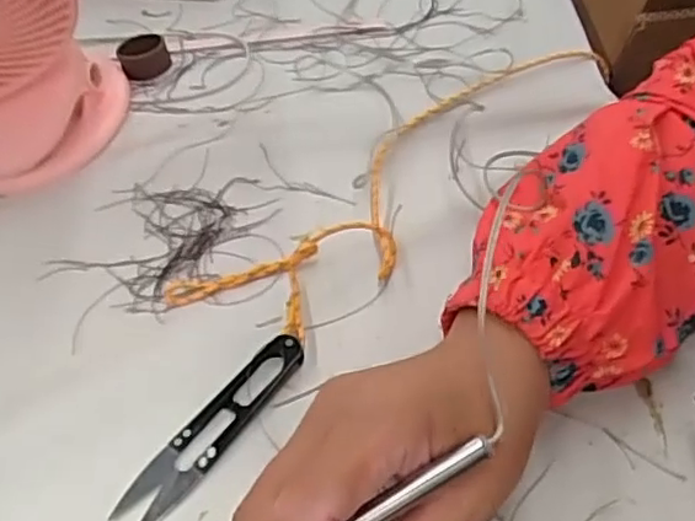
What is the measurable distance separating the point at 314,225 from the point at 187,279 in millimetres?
71

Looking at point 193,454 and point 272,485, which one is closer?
point 272,485

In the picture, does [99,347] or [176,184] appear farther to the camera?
[176,184]

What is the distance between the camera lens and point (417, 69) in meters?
0.46

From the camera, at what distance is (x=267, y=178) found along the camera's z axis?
1.413 feet

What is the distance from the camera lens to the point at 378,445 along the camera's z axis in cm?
23.1

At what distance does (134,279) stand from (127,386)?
61 millimetres

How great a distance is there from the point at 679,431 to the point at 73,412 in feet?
0.90

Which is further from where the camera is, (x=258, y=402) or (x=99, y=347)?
(x=99, y=347)

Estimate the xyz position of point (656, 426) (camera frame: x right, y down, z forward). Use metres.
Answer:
(0.137, 0.074, 0.314)

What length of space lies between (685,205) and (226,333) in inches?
8.83

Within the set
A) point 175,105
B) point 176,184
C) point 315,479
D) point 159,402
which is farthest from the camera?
point 175,105

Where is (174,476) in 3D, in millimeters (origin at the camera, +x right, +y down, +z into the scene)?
(-72, 92, 334)

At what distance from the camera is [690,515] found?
0.946ft

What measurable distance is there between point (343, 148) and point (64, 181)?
156mm

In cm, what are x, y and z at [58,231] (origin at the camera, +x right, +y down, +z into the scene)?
(-15.3, -1.6, 42.4)

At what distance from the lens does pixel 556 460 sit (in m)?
0.31

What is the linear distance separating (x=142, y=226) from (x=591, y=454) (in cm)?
26.2

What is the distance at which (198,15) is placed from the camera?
0.55m

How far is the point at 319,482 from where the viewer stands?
22.3cm

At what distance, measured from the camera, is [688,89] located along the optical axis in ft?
1.09

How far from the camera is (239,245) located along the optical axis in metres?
0.41

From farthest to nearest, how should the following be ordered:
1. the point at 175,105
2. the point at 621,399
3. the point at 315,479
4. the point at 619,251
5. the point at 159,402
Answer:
the point at 175,105
the point at 159,402
the point at 621,399
the point at 619,251
the point at 315,479
